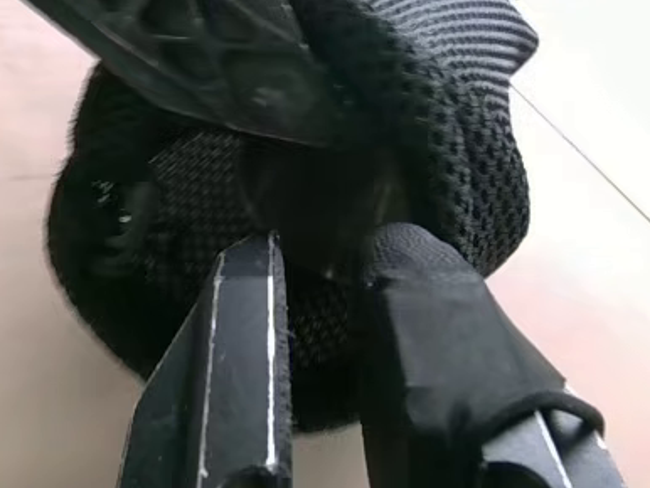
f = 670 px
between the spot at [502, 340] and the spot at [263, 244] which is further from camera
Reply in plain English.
The spot at [263, 244] sits farther back.

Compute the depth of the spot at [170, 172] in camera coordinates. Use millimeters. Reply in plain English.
Close to 129 mm.

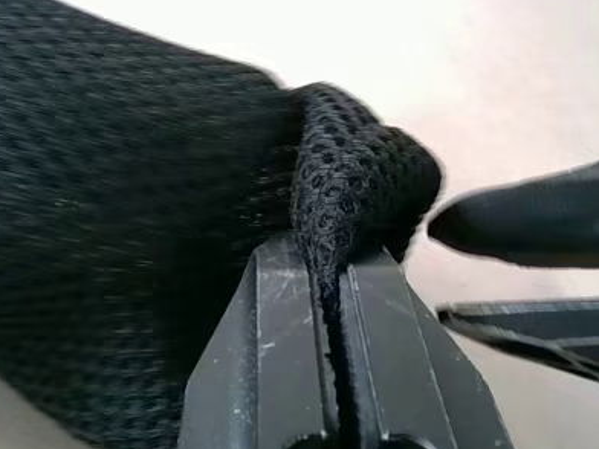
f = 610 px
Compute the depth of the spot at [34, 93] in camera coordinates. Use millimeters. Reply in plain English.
Close to 86 mm.

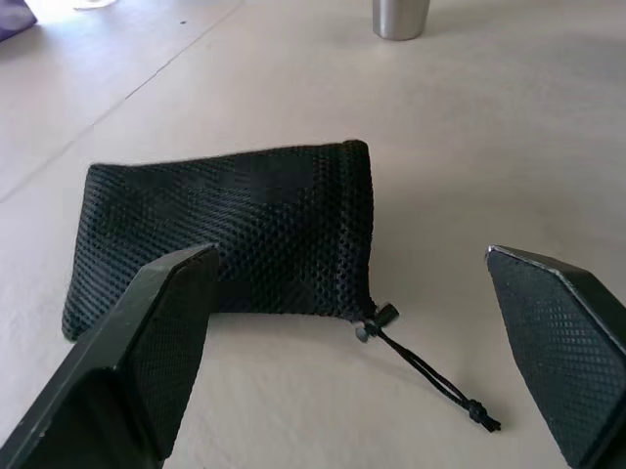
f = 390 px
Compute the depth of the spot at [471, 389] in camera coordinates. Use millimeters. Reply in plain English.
Close to 135 mm.

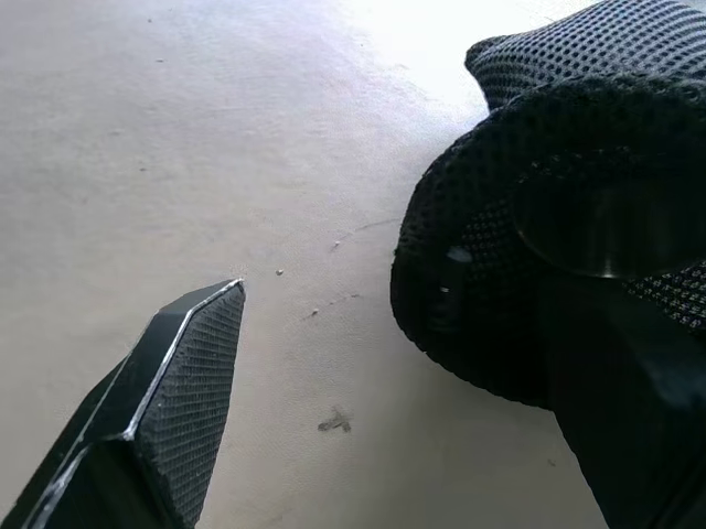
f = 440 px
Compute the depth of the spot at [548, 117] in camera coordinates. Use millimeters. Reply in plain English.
Close to 82 mm.

